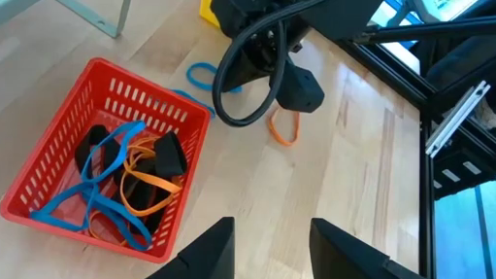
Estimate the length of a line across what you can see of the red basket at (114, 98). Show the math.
Actual size ≈ 11.4 cm
Opposite edges: (43, 136), (191, 181)
Apparent size = √((191 - 43)² + (181 - 136)²) = 155 px
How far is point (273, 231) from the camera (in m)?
0.35
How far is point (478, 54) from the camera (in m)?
0.88
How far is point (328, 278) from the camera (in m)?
0.09
